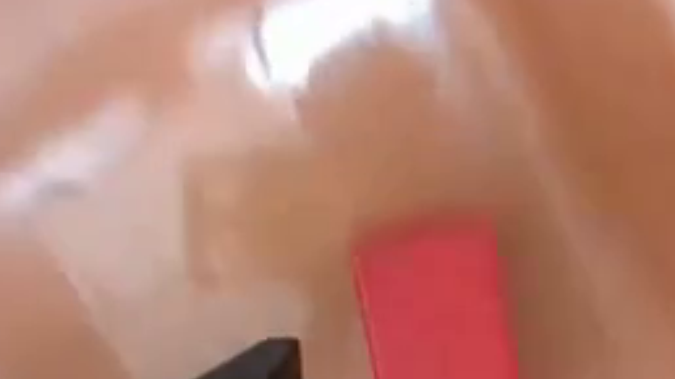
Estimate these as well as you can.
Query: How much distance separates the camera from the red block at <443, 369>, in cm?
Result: It's roughly 17.6 cm from the lens.
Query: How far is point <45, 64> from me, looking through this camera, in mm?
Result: The camera is 201 mm from point <45, 64>.
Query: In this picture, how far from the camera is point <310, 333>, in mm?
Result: The camera is 205 mm from point <310, 333>.
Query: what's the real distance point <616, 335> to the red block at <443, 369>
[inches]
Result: Estimated: 2.1 in.
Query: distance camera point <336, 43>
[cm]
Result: It's roughly 19.9 cm from the lens.
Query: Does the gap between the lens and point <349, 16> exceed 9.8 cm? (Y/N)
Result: Y
